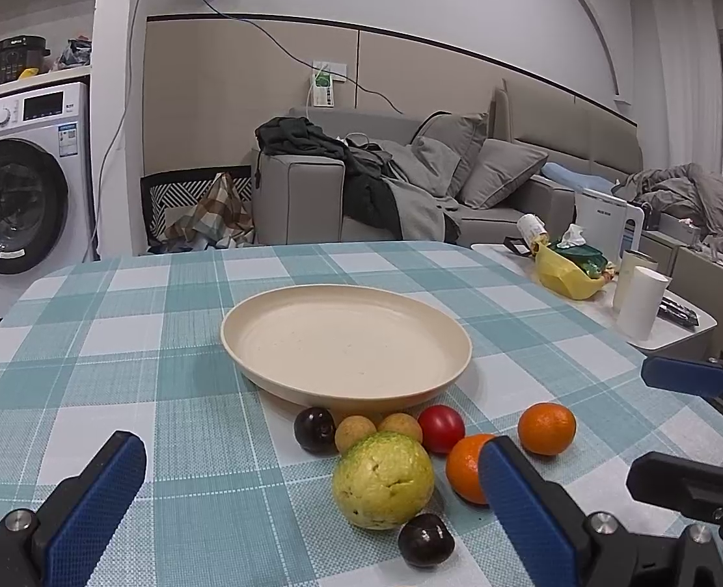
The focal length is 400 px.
From the camera's viewpoint, the closer of pixel (194, 508) and pixel (26, 387) is pixel (194, 508).
The range from the camera to the checked table at (126, 367) is 333 millimetres.
In camera coordinates, pixel (528, 98) has a depth of 2849 millimetres.
Relative to the camera, pixel (480, 324) sits at a depth of 503 millimetres.
